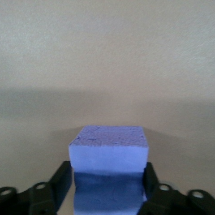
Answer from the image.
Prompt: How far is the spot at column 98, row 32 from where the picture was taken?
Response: Approximately 0.169 meters.

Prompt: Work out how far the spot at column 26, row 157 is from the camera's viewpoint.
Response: Approximately 0.203 meters.

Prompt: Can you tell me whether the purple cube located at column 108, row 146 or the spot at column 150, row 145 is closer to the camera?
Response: Pretty sure it's the purple cube located at column 108, row 146.

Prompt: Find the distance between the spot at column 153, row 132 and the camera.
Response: Approximately 0.181 meters.

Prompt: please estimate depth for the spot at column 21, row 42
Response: 0.179 meters from the camera.

